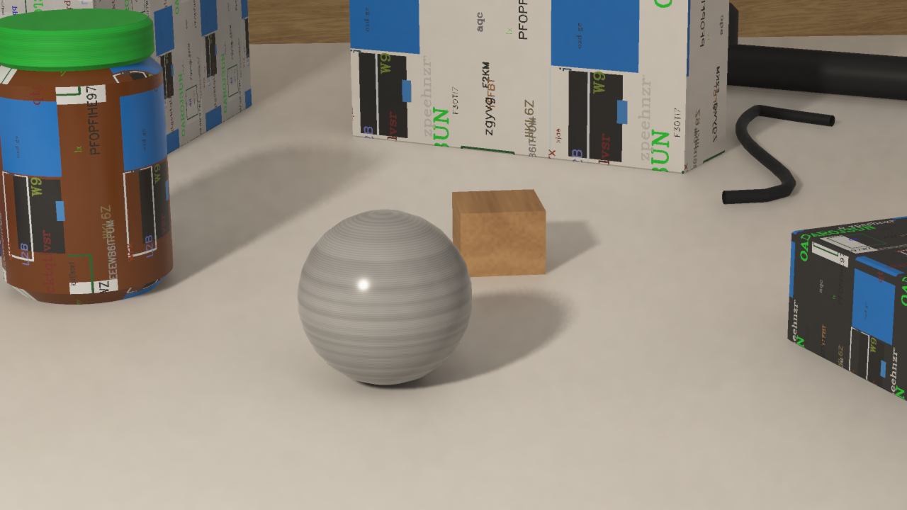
Operator: Point [750, 409] and the jar at [83, 156]: distance, in centimetres?
Robot: Around 26.4 cm.
Operator: How far does the ball at [385, 297] lie from the point of view of this shot, in centimetres?
Robot: Around 57.8 cm.
Operator: What's the camera's distance to the jar at [83, 156], in centimetres?
Robot: Around 68.0 cm.
Operator: camera to the block at [500, 231] distance pls
Measure in centimetres.
Robot: Around 72.6 cm.
